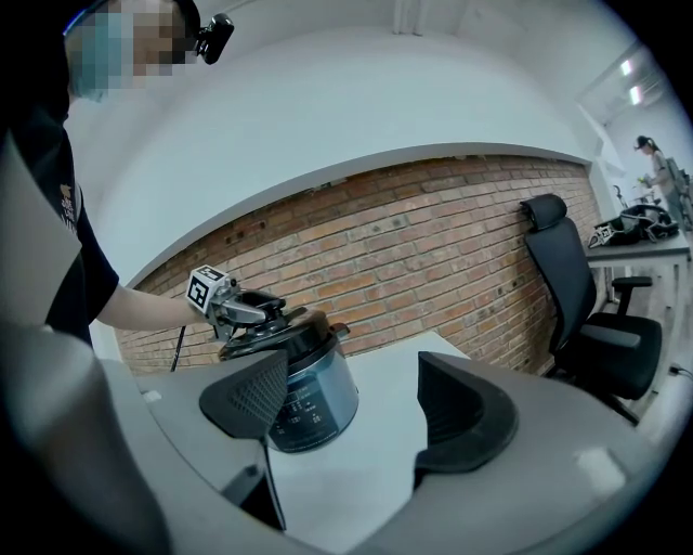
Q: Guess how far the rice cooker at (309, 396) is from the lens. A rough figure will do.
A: 21 cm.
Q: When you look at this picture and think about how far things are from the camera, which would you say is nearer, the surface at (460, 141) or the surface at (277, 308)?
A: The surface at (277, 308).
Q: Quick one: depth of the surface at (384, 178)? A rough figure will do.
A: 62 cm.
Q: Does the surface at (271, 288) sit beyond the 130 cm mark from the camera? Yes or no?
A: No.
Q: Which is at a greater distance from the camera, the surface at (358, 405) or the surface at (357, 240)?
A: The surface at (357, 240).
